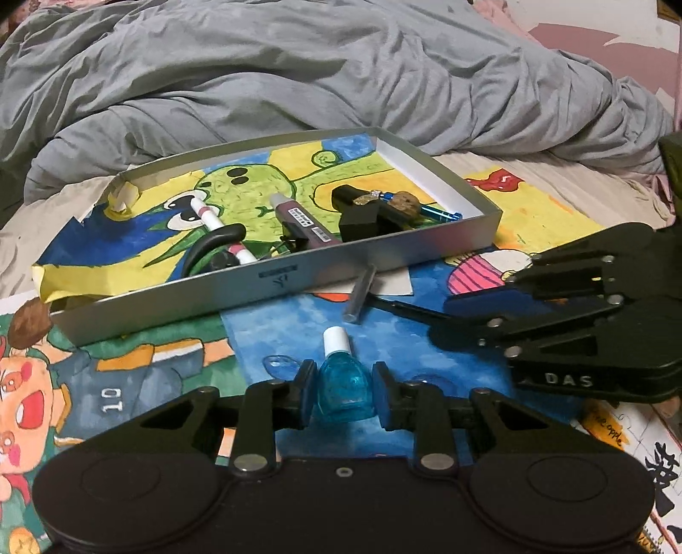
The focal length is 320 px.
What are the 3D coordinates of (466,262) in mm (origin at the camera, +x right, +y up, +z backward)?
(95, 23, -236)

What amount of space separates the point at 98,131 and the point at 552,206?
26.02 inches

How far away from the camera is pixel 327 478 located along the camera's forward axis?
0.055 metres

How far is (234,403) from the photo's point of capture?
0.091 meters

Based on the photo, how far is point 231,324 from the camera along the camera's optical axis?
0.189 metres

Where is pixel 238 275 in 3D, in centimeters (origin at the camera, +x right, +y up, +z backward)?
(-6.4, 1.0, -18.3)

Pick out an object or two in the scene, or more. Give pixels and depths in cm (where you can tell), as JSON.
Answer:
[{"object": "silver tray", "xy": [273, 284], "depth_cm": 19.6}, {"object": "rumpled grey duvet", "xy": [299, 77], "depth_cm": 38.0}, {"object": "maroon tube", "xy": [299, 222], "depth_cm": 23.7}, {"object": "white marker", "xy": [213, 222]}, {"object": "small blue glass bottle", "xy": [342, 390]}]

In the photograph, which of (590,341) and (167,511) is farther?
(590,341)

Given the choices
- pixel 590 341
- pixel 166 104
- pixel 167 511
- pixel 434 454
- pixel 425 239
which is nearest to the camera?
pixel 167 511

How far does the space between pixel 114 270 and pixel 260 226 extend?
13.0cm

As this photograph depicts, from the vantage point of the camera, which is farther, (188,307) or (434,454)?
(188,307)

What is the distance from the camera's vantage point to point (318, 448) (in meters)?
0.134

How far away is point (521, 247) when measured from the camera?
250 mm

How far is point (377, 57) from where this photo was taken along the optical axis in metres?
0.384

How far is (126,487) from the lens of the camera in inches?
1.67

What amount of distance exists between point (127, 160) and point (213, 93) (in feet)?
0.569

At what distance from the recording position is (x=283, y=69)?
369mm

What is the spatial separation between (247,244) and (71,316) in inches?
5.78
